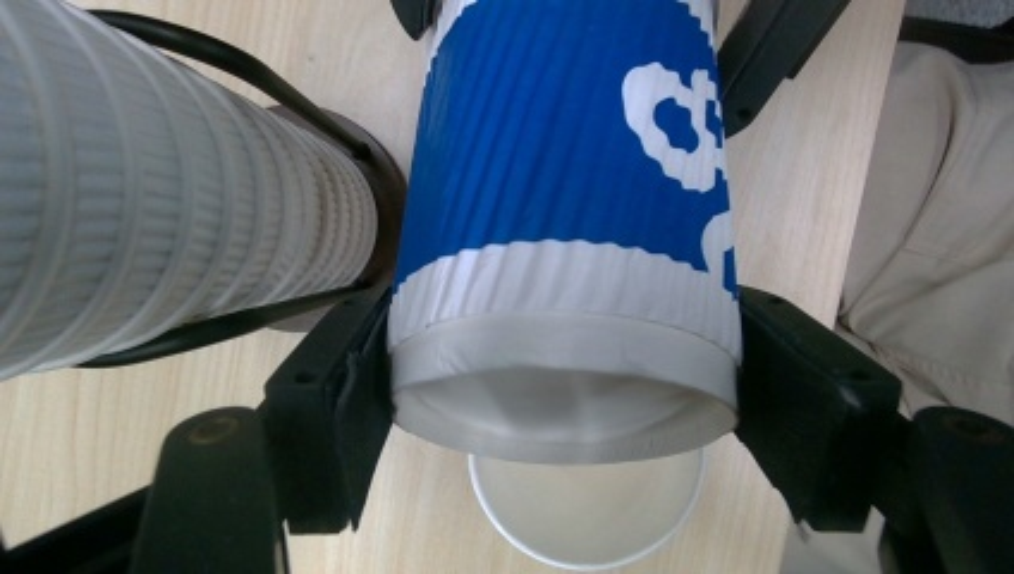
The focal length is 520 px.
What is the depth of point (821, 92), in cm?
25.2
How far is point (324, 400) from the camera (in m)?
0.067
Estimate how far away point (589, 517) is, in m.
0.192
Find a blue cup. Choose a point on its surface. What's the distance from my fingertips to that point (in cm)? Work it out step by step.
Where the fingertips would meet: at (552, 321), depth: about 11.4 cm
Blue cup: at (565, 333), depth: about 6.7 cm
Forward = object depth - fingertip depth = 6.7 - 11.4 = -4.7 cm
Right of the fingertips: about -0.2 cm
Down from the fingertips: about -0.1 cm
Straight-line distance = sqrt(forward^2 + right^2 + down^2) = sqrt((-4.7)^2 + (-0.2)^2 + (-0.1)^2) = 4.7 cm
